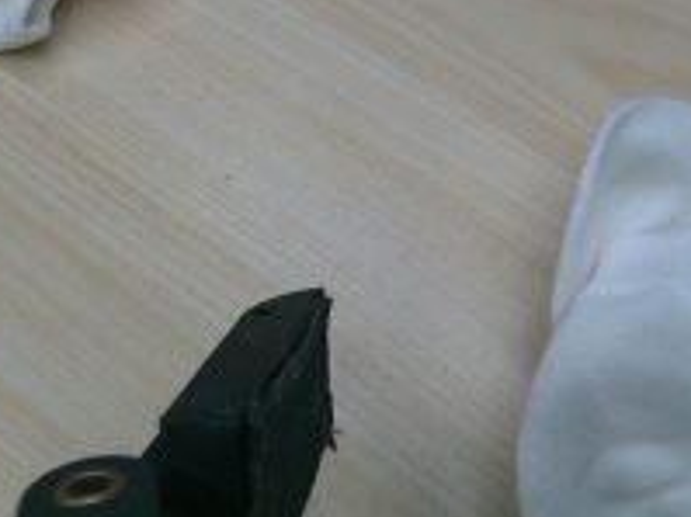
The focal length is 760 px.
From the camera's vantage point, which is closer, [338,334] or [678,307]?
[678,307]

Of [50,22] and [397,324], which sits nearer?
[397,324]

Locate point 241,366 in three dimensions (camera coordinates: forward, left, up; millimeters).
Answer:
(78, 10, -11)

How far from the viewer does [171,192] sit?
0.159m

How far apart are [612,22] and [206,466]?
160 mm

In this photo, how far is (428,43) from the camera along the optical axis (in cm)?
18.1

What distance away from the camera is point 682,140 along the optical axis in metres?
0.137

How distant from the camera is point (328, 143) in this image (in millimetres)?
164

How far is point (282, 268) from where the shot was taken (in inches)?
5.85

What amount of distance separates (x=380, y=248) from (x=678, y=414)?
6.5cm

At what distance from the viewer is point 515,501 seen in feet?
0.403

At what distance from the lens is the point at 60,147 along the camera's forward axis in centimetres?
16.5

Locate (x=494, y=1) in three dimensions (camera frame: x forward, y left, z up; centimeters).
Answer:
(18.8, -3.8, 6.4)

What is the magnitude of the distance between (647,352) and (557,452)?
2.3 centimetres

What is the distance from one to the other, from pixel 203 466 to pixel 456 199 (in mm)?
99

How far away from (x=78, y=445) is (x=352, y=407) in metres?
0.045

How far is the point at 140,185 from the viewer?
16.0 centimetres

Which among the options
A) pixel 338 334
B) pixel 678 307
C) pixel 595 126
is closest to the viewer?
pixel 678 307

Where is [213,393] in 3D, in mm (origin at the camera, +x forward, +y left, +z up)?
(73, 12, -13)

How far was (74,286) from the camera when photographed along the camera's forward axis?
148 mm

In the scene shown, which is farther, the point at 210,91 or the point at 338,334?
the point at 210,91

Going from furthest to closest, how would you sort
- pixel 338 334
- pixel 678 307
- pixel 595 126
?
pixel 595 126, pixel 338 334, pixel 678 307

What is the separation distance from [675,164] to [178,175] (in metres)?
0.099
